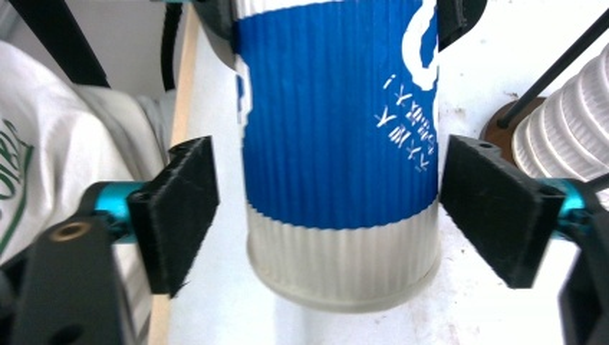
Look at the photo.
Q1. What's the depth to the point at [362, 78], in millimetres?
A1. roughly 78 mm

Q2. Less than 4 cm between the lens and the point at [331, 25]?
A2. no

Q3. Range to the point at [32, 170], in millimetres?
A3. roughly 236 mm

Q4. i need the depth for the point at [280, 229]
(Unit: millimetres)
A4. roughly 97 mm

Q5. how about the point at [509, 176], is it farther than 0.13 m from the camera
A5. no

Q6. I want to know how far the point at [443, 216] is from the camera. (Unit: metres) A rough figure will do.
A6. roughly 0.21 m

